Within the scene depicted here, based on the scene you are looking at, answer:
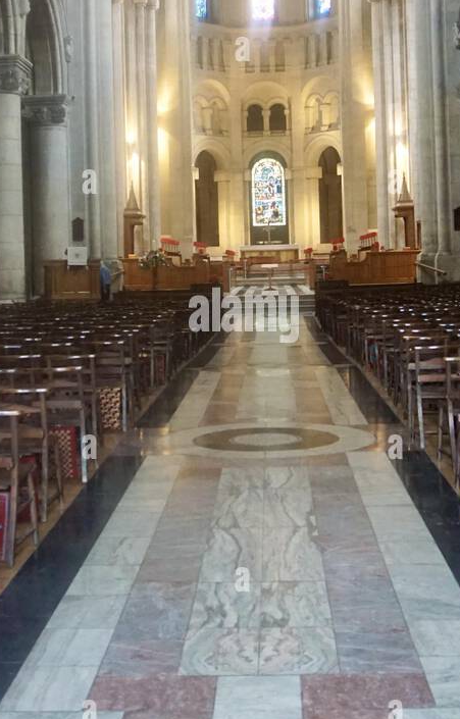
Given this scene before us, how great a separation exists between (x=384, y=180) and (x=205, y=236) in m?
15.4

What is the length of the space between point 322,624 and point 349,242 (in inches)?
1517

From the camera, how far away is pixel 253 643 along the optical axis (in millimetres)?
4971

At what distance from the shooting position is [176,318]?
18.7 meters

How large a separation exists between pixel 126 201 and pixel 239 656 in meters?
30.9

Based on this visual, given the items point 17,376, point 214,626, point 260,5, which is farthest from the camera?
point 260,5

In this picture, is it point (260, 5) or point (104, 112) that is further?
point (260, 5)

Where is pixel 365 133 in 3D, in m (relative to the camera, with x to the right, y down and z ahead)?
(5.31, -8.86, 42.28)

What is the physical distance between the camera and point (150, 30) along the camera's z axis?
38701mm

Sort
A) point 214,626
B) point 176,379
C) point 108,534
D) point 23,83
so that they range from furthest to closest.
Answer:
point 23,83 > point 176,379 > point 108,534 > point 214,626

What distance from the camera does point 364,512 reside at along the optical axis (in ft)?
24.3

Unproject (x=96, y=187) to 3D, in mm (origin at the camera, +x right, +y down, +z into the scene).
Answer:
(-3405, -4398, 27652)

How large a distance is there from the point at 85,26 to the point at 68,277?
664 cm

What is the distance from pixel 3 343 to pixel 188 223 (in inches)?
1249

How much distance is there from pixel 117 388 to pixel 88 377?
3.22 feet

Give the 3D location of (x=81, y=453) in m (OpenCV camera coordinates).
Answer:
(-1.21, 0.76, 8.84)

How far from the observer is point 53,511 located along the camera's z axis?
7.69 metres

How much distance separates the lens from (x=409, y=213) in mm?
31623

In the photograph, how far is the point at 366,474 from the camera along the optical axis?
8.64 m

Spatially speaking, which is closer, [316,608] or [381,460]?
[316,608]

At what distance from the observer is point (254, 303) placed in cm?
3362

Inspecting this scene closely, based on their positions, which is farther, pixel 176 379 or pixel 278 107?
pixel 278 107

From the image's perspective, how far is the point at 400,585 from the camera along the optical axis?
5.77 meters
